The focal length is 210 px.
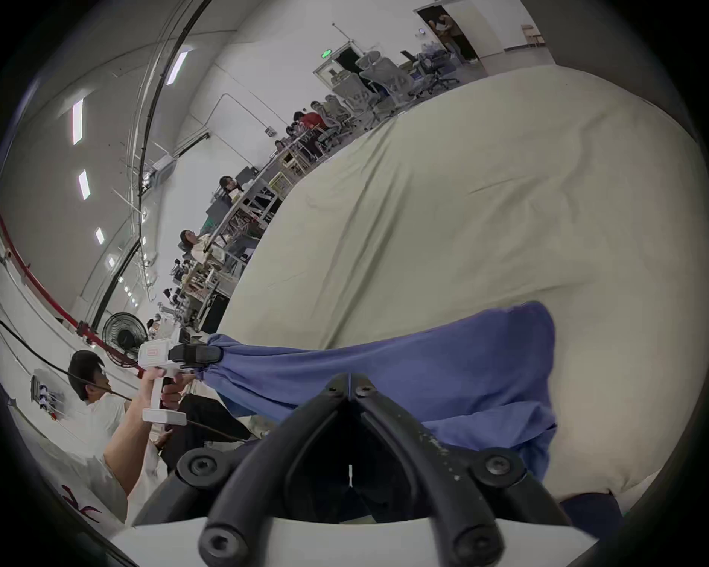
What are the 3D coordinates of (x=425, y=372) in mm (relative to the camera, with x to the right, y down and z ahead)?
(80, 99, 218)

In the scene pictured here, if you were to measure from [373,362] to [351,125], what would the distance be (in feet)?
17.961

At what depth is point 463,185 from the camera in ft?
1.163

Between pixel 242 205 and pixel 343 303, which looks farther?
pixel 242 205

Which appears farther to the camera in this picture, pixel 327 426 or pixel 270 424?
pixel 270 424

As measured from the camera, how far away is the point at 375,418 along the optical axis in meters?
0.067

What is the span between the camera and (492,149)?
34.6 centimetres

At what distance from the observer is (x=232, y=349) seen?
361 millimetres

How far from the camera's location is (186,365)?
1.079 ft

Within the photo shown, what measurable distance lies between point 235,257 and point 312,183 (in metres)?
1.896

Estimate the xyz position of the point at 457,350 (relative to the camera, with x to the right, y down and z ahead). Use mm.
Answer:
(113, 73, 210)

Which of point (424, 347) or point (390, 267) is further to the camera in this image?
point (390, 267)

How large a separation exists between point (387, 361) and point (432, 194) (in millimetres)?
341

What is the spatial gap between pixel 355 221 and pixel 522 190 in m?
0.394

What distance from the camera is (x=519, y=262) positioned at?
0.733 feet

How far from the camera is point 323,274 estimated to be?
1.650ft

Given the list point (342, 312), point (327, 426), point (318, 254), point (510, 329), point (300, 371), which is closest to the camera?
point (327, 426)

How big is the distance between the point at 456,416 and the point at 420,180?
47.4 cm

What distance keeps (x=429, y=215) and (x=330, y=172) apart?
827 millimetres

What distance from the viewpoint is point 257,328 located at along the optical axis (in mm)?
601

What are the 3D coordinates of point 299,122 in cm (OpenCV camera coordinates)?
(-126.4, -373.5, 396.3)

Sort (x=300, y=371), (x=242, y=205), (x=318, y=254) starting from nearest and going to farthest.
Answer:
(x=300, y=371)
(x=318, y=254)
(x=242, y=205)

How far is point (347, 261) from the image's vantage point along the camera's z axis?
0.468 m
